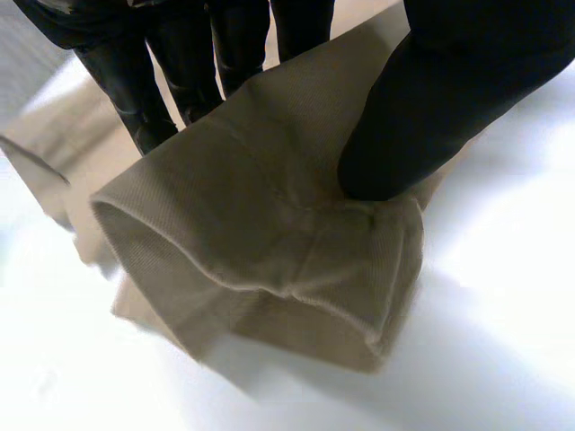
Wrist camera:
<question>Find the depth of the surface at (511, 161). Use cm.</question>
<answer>Approximately 24.6 centimeters.</answer>
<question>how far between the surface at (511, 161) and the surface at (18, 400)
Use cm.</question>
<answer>Approximately 39.9 centimeters.</answer>
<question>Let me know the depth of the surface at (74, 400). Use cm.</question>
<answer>Approximately 24.7 centimeters.</answer>
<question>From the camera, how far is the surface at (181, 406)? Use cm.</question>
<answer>Approximately 22.6 centimeters.</answer>
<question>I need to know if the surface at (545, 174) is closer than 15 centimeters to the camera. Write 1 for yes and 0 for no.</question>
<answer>0</answer>
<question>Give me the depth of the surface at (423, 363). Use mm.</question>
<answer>Approximately 201 millimeters.</answer>
